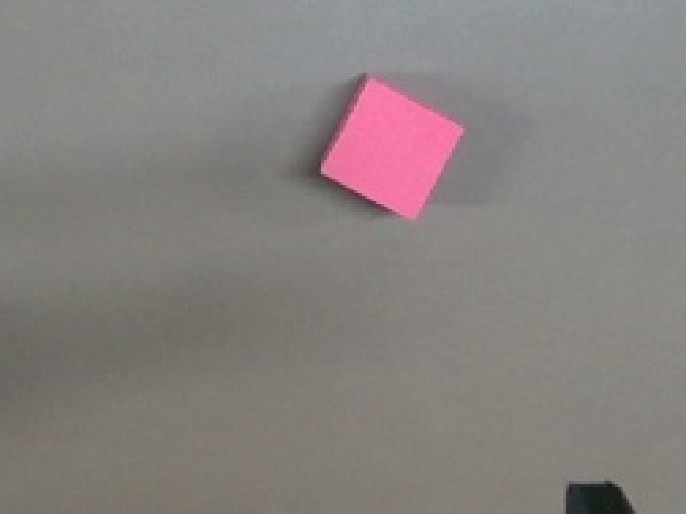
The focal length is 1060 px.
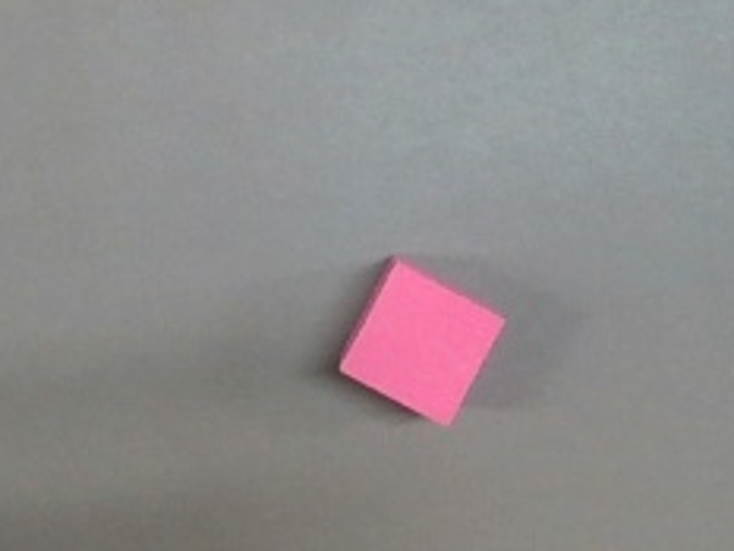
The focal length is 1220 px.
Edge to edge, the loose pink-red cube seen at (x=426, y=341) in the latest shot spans 6.2 centimeters.
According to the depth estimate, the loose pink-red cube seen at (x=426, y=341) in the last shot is 58.4 centimeters from the camera.
